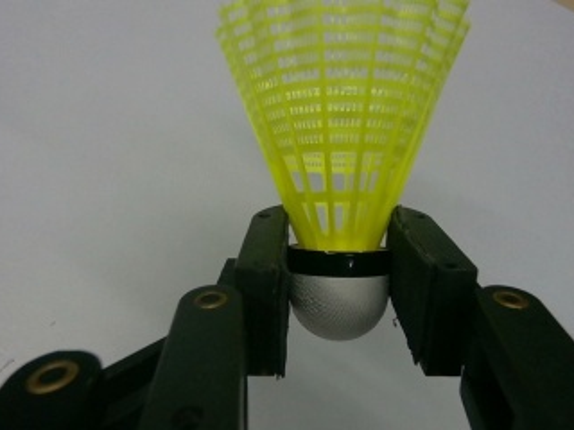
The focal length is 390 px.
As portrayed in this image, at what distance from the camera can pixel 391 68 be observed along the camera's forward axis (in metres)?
0.065

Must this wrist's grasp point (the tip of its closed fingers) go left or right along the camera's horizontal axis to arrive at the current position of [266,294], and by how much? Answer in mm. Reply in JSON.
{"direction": "left", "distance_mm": 18}

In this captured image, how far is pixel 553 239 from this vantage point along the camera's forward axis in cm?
19.8

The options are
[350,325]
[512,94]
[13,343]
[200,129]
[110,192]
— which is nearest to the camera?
[350,325]

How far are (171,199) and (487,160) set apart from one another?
0.565 feet

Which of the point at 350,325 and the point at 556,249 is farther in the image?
the point at 556,249

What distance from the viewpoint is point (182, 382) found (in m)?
0.051

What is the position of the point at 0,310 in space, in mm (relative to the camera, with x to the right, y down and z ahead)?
(-111, 37, 157)

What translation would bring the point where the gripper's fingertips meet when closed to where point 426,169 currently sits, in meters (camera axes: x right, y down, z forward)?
(0.061, -0.031, 0.097)

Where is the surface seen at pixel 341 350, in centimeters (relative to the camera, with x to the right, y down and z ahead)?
(2.3, 5.7, 16.3)

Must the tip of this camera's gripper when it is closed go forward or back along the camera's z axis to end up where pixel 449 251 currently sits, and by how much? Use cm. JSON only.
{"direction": "back", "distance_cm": 3.5}

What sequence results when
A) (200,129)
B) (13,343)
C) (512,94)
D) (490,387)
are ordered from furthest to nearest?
1. (512,94)
2. (200,129)
3. (13,343)
4. (490,387)

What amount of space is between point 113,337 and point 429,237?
130 mm

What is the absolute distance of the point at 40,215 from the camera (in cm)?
17.5

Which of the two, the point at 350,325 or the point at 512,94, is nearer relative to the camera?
the point at 350,325

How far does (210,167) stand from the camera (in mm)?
195

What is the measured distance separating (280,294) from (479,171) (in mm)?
179

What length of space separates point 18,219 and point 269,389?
13.0 centimetres

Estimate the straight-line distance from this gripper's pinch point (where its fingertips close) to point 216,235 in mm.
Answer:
82

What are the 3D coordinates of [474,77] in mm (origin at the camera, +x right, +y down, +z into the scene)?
(121, -88, 244)

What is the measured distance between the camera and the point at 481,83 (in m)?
0.242

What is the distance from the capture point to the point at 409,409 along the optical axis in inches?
6.15

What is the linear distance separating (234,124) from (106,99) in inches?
2.62

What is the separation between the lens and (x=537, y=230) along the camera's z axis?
0.199 metres

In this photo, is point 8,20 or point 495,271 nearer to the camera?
point 495,271

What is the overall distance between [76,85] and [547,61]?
0.297m

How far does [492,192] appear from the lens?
207 millimetres
